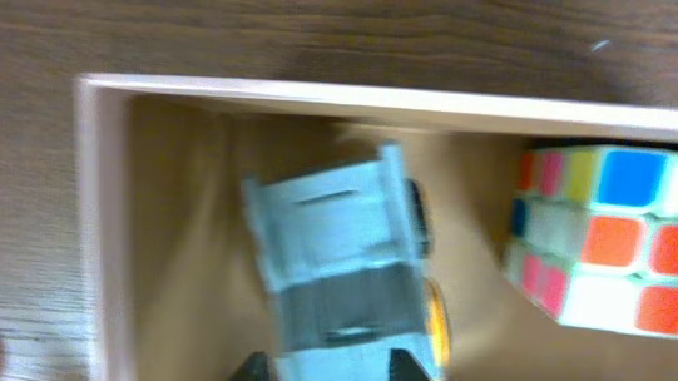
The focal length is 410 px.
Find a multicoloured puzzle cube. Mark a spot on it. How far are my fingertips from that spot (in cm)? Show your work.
Where the fingertips would meet: pixel (316, 373), depth ≈ 9.5 cm
Multicoloured puzzle cube: pixel (614, 255), depth ≈ 12.1 cm
Ahead = object depth - fingertip depth = 12.1 - 9.5 = 2.6 cm
Right of the fingertips ≈ 9.0 cm
Down from the fingertips ≈ -2.6 cm
Straight-line distance = sqrt(ahead^2 + right^2 + down^2) = sqrt(2.6^2 + 9.0^2 + (-2.6)^2) = 9.7 cm
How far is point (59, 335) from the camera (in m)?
0.212
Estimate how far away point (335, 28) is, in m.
0.170
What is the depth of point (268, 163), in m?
0.183
